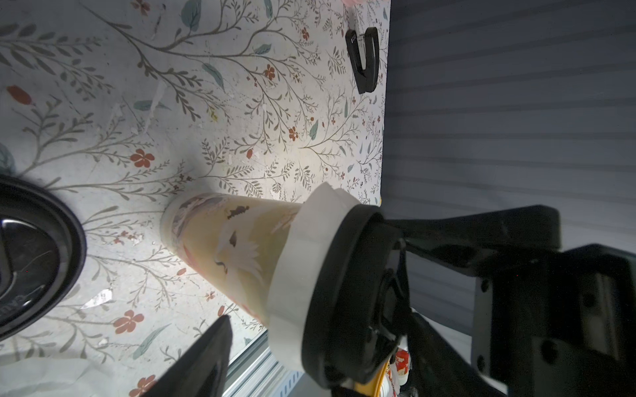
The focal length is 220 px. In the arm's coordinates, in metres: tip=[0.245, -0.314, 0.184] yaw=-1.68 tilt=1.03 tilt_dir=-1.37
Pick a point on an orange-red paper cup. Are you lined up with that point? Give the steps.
Orange-red paper cup: pixel (220, 247)
Where the gripper would land, going straight down: (147, 241)
Error right in the image ≈ 0.000 m
Error up in the image ≈ 0.019 m (measured parallel to the ground, though from here the point appears below the landing spot)
Image right, in the arm's axes = (cos(yaw), sin(yaw)) = (cos(-1.68), sin(-1.68)) = (-0.109, -0.994)
Image up, in the arm's axes = (-sin(yaw), cos(yaw)) = (0.994, -0.109)
Move = error right × image right + error up × image up = 0.000 × (-0.109, -0.994) + 0.019 × (0.994, -0.109) = (0.019, -0.002) m
Target = tip + move = (0.245, -0.314) + (0.019, -0.002) = (0.264, -0.316) m
Distance to move = √(0.019² + (-0.002)²) = 0.019 m
Lined up (within 0.02 m)? 0.019 < 0.02, so yes
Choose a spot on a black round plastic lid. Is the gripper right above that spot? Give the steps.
Black round plastic lid: pixel (344, 292)
Where the gripper would land, going straight down: (147, 241)
Error right in the image ≈ -0.006 m (measured parallel to the ground, though from here the point appears right of the landing spot)
Error up in the image ≈ 0.024 m (measured parallel to the ground, though from here the point appears below the landing spot)
Image right, in the arm's axes = (cos(yaw), sin(yaw)) = (cos(-1.68), sin(-1.68)) = (-0.109, -0.994)
Image up, in the arm's axes = (-sin(yaw), cos(yaw)) = (0.994, -0.109)
Move = error right × image right + error up × image up = -0.006 × (-0.109, -0.994) + 0.024 × (0.994, -0.109) = (0.025, 0.003) m
Target = tip + move = (0.245, -0.314) + (0.025, 0.003) = (0.270, -0.311) m
Distance to move = √(0.025² + 0.003²) = 0.025 m
Lined up (within 0.02 m)? 0.025 ≥ 0.02, so no
